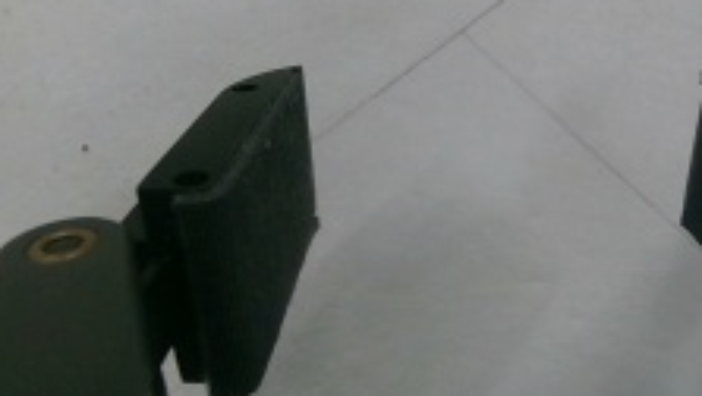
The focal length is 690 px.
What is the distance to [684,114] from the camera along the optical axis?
5.15 inches

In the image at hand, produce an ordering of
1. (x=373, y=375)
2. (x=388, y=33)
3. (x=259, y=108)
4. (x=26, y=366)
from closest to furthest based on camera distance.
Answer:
(x=26, y=366) < (x=259, y=108) < (x=373, y=375) < (x=388, y=33)

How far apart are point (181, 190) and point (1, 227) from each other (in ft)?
0.241

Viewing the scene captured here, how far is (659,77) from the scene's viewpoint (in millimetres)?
135

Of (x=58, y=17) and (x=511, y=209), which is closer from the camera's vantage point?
(x=511, y=209)

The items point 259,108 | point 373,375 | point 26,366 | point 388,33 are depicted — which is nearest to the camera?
point 26,366

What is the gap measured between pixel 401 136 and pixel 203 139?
0.054 meters

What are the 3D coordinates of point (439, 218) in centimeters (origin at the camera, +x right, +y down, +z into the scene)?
(1.7, 0.4, 12.9)

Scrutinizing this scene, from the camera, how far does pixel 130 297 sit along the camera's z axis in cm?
7.3

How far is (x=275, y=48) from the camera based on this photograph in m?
0.147

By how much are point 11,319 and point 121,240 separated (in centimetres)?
1.4

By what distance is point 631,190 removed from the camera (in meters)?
0.126

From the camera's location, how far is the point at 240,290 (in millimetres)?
85

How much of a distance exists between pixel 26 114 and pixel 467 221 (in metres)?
0.091

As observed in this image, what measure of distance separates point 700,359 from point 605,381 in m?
0.018

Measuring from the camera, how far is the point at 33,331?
6.9 cm

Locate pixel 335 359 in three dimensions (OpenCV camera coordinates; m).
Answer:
(-0.002, 0.028, 0.121)

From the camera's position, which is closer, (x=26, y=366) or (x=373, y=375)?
(x=26, y=366)

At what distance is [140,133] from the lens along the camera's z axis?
0.143 metres

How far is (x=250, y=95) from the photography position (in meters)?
0.101

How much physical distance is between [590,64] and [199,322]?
9.6cm

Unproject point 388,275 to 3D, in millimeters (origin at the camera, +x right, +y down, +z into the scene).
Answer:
(7, 14, 126)
